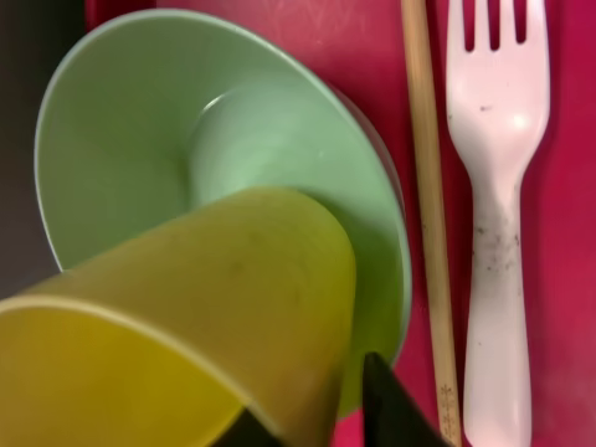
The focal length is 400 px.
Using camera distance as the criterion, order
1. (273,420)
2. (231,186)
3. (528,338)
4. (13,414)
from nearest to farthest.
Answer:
1. (273,420)
2. (13,414)
3. (528,338)
4. (231,186)

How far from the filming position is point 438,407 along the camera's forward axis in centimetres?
14.4

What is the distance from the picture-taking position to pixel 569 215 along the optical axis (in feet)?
0.348

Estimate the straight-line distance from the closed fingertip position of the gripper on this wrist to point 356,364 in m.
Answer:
0.023

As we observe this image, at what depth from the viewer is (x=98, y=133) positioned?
0.126 m

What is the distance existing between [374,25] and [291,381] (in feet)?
0.318

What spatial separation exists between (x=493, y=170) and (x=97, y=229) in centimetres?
12.7

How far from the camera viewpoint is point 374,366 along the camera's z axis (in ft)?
0.265

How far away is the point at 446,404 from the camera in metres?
0.140

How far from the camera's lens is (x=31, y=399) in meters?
0.093

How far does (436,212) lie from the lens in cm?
11.8

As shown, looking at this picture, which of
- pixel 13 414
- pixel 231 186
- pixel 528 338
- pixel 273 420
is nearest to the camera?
pixel 273 420

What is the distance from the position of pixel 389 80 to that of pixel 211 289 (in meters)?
0.080

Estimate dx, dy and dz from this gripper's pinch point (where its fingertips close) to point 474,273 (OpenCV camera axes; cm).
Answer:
(4.6, -1.9, 2.3)

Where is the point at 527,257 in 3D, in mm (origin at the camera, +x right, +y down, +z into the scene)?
(69, 10, 115)

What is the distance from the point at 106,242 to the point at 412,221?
10.4 cm

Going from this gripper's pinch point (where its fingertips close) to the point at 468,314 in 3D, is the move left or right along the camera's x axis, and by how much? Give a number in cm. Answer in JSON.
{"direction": "right", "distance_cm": 4.8}

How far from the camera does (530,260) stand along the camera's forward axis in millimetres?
115

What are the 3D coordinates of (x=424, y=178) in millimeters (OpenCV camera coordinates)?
(37, -13, 116)

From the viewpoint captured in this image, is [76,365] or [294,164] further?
[294,164]

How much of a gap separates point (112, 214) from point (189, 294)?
83mm

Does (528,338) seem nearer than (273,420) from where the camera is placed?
No

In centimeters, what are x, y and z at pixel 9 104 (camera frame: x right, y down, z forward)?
(-10.2, -4.2, 15.1)

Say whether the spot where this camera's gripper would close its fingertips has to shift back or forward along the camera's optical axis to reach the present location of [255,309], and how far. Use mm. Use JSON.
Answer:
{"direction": "back", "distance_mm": 18}

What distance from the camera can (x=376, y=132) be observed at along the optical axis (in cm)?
12.2

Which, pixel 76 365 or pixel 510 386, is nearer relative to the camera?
pixel 76 365

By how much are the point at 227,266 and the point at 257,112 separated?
2.64 inches
